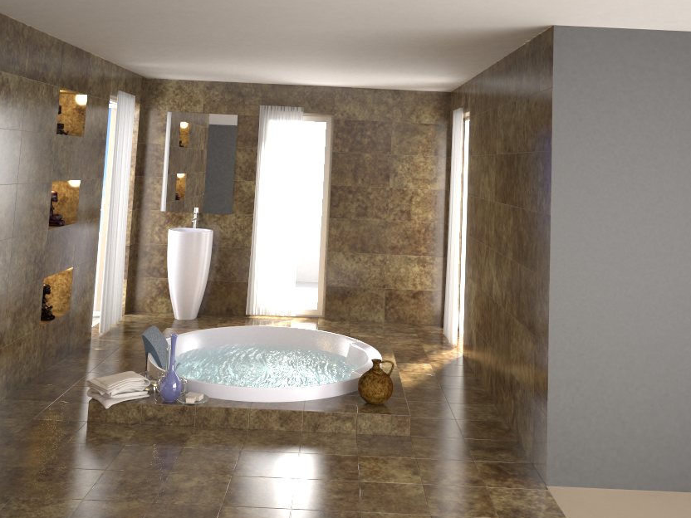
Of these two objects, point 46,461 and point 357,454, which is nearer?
point 46,461

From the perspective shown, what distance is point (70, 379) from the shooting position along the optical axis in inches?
220

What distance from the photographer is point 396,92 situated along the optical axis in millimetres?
7675

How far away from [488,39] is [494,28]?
364 mm

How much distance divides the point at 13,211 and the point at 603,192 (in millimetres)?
3740

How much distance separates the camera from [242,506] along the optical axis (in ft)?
12.5

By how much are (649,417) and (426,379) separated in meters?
2.10

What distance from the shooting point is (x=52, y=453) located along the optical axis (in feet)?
14.1

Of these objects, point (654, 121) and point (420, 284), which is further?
point (420, 284)

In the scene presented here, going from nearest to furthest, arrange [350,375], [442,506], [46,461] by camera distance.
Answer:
[442,506], [46,461], [350,375]

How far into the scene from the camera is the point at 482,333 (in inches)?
234

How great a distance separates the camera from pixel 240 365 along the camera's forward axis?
584 cm

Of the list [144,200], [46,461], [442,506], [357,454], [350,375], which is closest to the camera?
[442,506]

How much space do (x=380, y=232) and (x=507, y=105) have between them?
3.04 m

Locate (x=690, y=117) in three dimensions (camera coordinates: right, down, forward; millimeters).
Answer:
(1940, -782, 3962)

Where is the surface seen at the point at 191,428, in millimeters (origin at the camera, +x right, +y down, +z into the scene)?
(-946, 1008, 4760)

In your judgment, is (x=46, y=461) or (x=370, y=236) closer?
(x=46, y=461)

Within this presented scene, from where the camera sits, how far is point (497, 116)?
5369 millimetres

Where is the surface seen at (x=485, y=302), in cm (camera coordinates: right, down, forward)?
(109, 32, 581)

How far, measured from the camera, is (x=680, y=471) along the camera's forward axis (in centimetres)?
421

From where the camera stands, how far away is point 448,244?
291 inches

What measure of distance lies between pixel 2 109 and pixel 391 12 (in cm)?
257

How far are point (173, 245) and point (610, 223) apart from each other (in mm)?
4712
